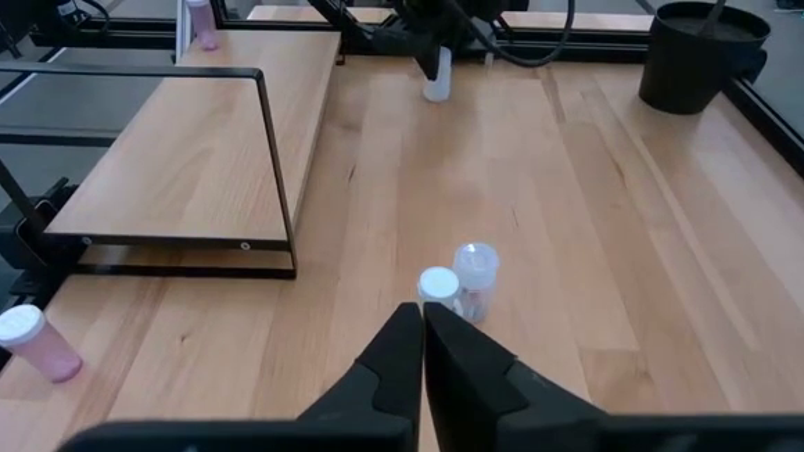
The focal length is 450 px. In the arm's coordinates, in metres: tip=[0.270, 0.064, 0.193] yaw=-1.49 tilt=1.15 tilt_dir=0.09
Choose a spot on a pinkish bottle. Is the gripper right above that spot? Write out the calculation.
Pinkish bottle: at (33, 341)
Spot straight below the gripper: below the image
Gap right in the image ≈ -0.239 m
Gap up in the image ≈ 0.095 m
Image right, in the arm's axes = (cos(yaw), sin(yaw)) = (cos(-1.49), sin(-1.49)) = (0.081, -0.997)
Image up, in the arm's axes = (-sin(yaw), cos(yaw)) = (0.997, 0.081)
Move = gap right × image right + gap up × image up = -0.239 × (0.081, -0.997) + 0.095 × (0.997, 0.081) = (0.075, 0.246) m
New position = tip + move = (0.270, 0.064) + (0.075, 0.246) = (0.345, 0.310) m
Length of the move = √(0.075² + 0.246²) = 0.257 m
Lined up (within 0.02 m)? 0.257 ≥ 0.02, so no
